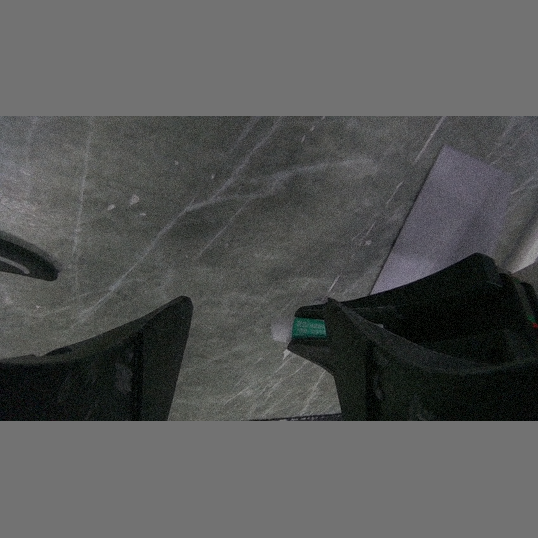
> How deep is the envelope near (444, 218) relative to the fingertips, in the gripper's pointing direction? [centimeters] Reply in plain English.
In the gripper's forward direction, the gap from the tips to the envelope near (444, 218) measures 15.1 centimeters.
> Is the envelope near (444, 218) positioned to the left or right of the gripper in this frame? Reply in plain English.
Horizontally, the envelope near (444, 218) is offset from the gripper to the right.
